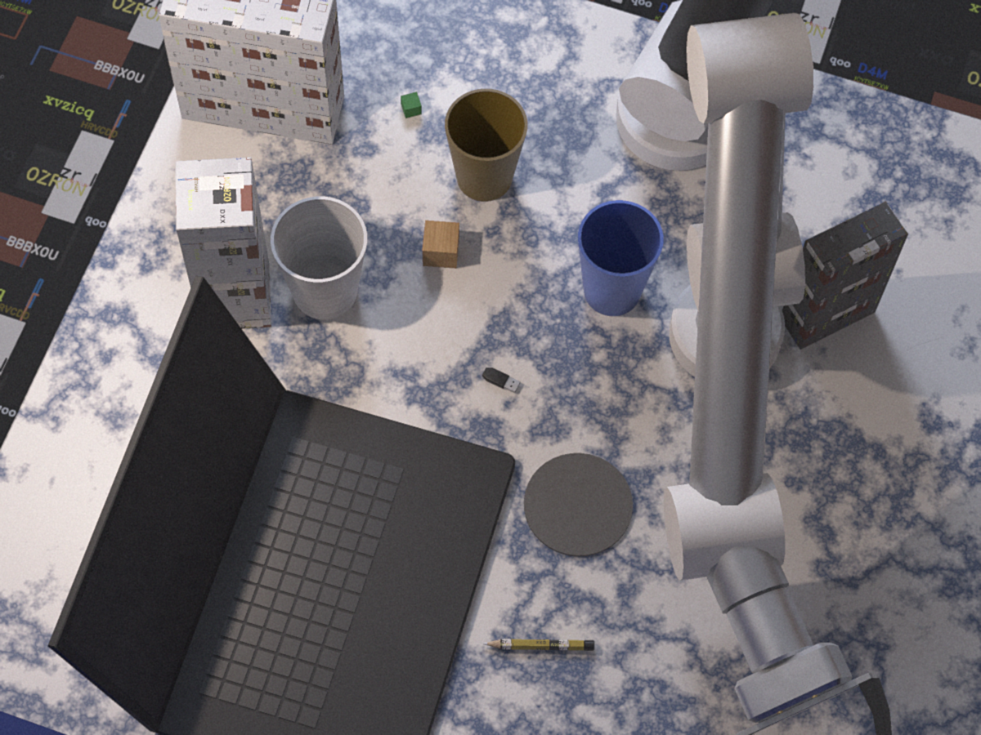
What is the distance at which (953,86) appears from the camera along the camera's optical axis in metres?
3.204

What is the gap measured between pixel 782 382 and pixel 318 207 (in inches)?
19.04

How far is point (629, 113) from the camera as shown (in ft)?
7.182

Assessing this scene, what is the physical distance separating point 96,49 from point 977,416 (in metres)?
1.617

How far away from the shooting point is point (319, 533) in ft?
6.641

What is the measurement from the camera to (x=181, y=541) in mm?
1932

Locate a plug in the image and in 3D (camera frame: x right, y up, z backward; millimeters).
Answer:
[500, 379], at (10, -12, -2097)

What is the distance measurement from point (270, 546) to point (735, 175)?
0.562 meters

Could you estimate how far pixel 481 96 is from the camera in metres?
2.121

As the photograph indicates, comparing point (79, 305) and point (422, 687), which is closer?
point (422, 687)

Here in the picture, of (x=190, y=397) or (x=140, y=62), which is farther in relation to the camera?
(x=140, y=62)

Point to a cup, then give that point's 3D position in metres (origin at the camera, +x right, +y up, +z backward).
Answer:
[320,253], at (-0.168, 0.113, -2.134)

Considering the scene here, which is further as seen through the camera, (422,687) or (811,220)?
(811,220)

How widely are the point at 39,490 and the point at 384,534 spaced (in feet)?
1.091

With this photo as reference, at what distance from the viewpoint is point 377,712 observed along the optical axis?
1.956 metres

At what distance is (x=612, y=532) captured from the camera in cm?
203.9

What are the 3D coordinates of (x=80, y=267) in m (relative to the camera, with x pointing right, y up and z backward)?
(-0.581, 0.142, -3.056)

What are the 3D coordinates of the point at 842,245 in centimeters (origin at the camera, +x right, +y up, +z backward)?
(32.3, 11.2, -198.0)

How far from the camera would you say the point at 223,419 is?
197.4 cm
